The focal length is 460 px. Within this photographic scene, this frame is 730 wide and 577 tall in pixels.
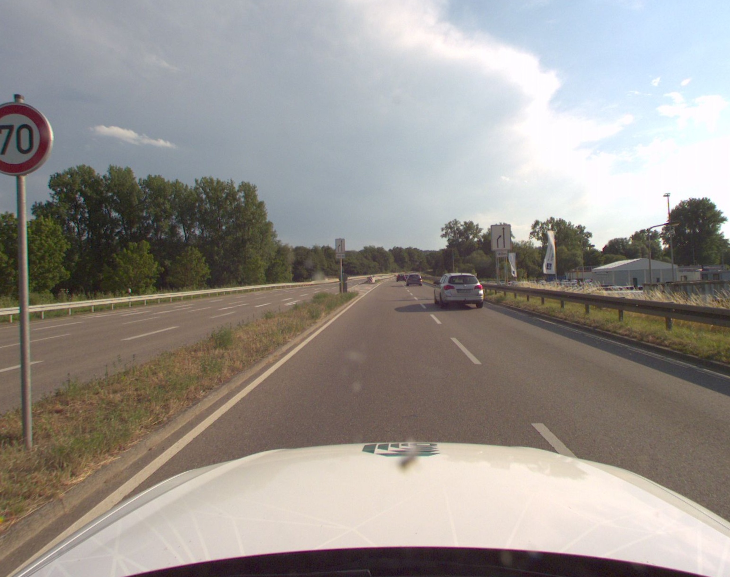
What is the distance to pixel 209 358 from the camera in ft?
25.3

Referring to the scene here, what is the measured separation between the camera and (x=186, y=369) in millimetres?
6552

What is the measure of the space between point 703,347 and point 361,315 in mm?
10826

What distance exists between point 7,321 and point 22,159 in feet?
79.1

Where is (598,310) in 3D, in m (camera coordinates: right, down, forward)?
(7.52, 0.69, 14.24)

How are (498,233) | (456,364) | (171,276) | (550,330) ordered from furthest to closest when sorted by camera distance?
(171,276)
(498,233)
(550,330)
(456,364)

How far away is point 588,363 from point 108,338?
12444 millimetres

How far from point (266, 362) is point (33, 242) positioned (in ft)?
139

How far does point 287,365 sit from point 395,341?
129 inches

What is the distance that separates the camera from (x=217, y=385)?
19.9 feet

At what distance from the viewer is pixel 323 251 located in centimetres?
2915

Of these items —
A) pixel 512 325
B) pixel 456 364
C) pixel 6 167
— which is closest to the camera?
pixel 6 167

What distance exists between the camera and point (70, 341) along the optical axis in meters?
13.7

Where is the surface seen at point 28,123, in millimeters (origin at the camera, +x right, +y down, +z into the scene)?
(-2841, -1385, 4033)

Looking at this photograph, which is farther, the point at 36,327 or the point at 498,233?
the point at 498,233

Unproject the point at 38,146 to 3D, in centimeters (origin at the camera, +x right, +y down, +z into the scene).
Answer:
(-274, -119, 402)

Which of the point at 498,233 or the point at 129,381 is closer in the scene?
the point at 129,381

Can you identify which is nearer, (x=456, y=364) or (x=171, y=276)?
(x=456, y=364)

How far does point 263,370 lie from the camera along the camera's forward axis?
7.51m

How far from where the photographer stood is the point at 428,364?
754cm

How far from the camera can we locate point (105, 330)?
54.9 ft

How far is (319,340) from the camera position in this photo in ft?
34.4

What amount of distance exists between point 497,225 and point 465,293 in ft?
39.2
